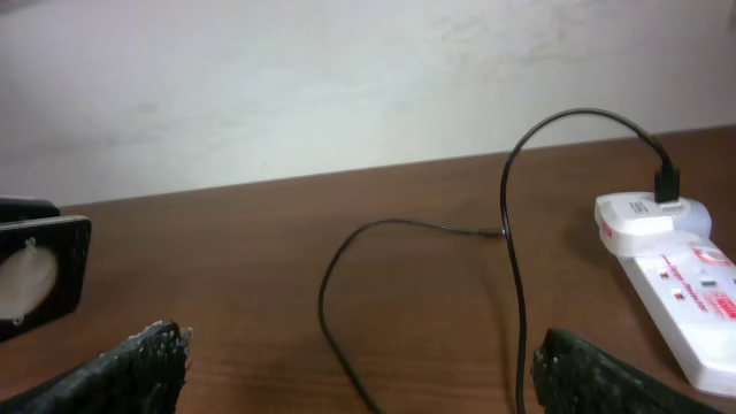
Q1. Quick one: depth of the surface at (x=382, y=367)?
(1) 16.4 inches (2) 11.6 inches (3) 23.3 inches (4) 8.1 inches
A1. (2) 11.6 inches

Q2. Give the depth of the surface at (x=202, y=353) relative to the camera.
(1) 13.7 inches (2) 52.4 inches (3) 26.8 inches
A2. (1) 13.7 inches

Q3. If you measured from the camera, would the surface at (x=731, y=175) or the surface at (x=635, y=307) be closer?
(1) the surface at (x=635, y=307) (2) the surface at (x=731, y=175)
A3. (1) the surface at (x=635, y=307)

